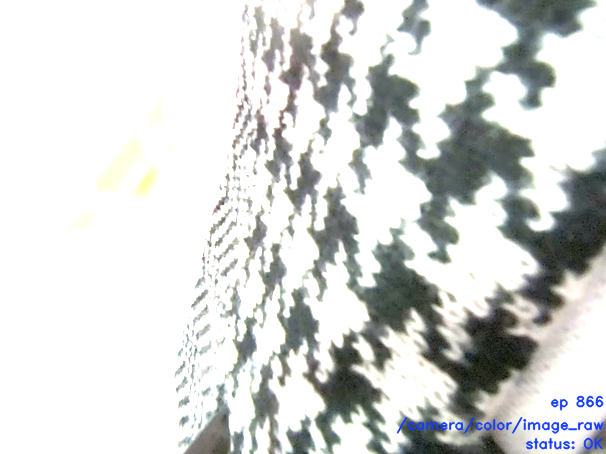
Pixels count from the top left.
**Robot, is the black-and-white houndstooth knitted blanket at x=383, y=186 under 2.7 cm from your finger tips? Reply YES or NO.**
NO

